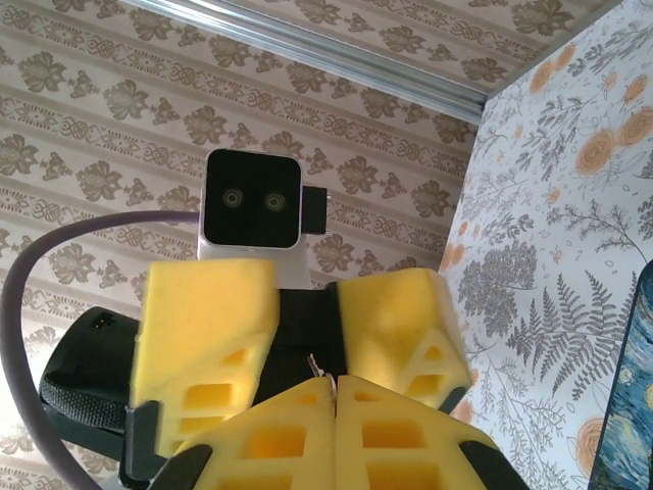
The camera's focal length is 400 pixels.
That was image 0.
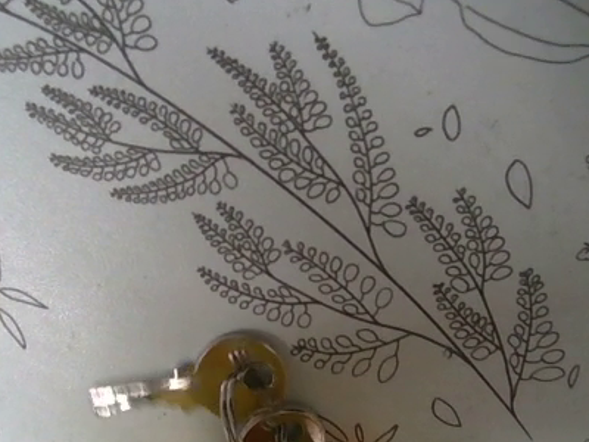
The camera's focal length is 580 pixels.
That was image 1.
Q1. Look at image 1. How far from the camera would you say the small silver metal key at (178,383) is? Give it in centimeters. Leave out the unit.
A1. 8.6

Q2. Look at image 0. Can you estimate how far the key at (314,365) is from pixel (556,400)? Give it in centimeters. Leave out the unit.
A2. 24.7

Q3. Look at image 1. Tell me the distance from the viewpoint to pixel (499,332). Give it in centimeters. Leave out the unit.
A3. 8.7

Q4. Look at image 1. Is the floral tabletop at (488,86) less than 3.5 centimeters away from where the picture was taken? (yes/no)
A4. no

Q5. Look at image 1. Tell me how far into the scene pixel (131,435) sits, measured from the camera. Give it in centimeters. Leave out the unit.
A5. 8.8

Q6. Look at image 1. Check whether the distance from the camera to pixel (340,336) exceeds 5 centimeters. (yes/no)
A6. yes

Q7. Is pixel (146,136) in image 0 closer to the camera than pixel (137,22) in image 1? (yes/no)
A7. no

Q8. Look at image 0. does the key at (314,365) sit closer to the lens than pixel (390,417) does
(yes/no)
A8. no

